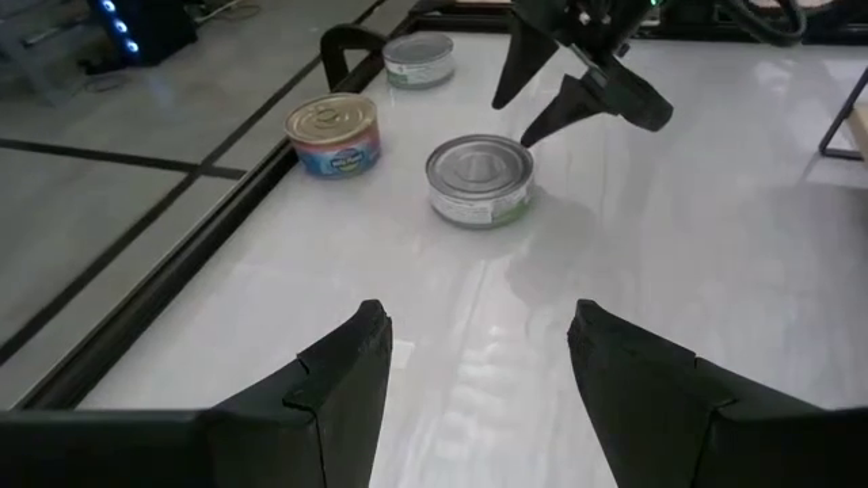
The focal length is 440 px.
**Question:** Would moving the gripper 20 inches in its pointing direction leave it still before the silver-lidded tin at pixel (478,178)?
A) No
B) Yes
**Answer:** A

